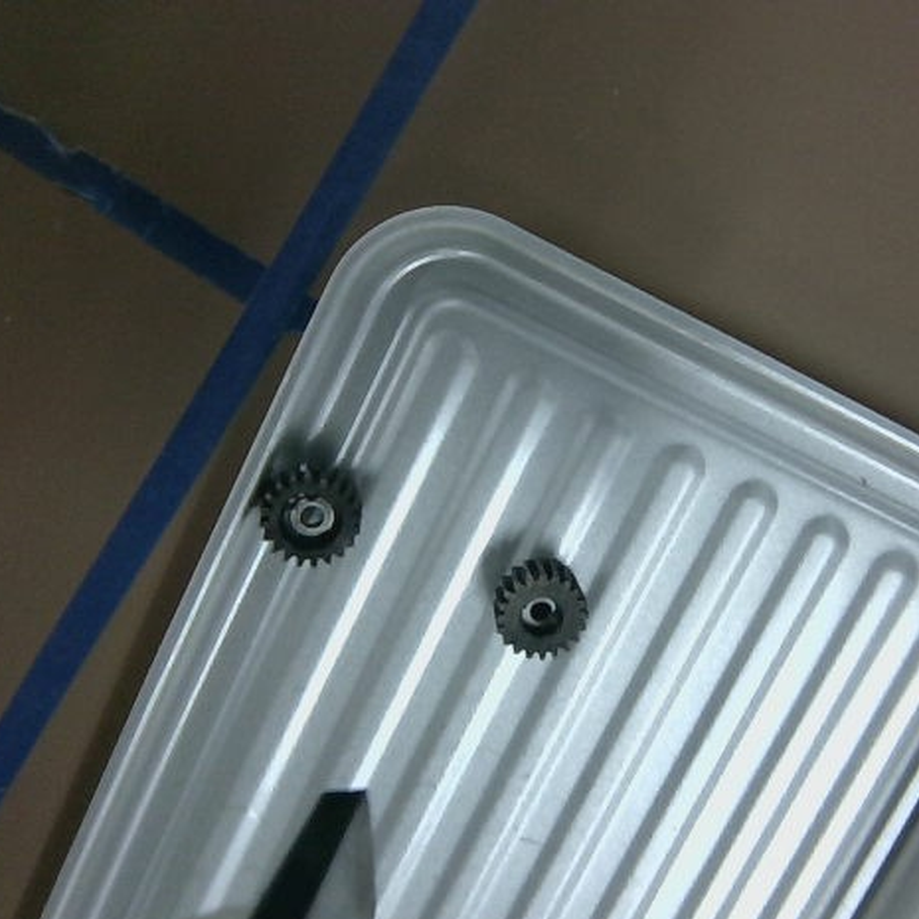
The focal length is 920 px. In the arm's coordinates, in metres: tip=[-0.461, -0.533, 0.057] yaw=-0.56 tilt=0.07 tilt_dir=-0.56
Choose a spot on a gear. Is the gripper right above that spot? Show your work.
Gear: at (540, 603)
Where the gripper would land: (607, 682)
Offset right in the image ~ -0.016 m
Offset up in the image ~ 0.023 m
Image right, in the arm's axes = (cos(yaw), sin(yaw)) = (cos(-0.56), sin(-0.56)) = (0.847, -0.531)
Image up, in the arm's axes = (-sin(yaw), cos(yaw)) = (0.531, 0.847)
Move = offset right * image right + offset up * image up = -0.016 * (0.847, -0.531) + 0.023 * (0.531, 0.847) = (-0.001, 0.028) m
Target = tip + move = (-0.461, -0.533) + (-0.001, 0.028) = (-0.462, -0.505) m
Length of the move = sqrt((-0.001)**2 + 0.028**2) = 0.028 m
Lined up (within 0.02 m)? 0.028 >= 0.02, so no
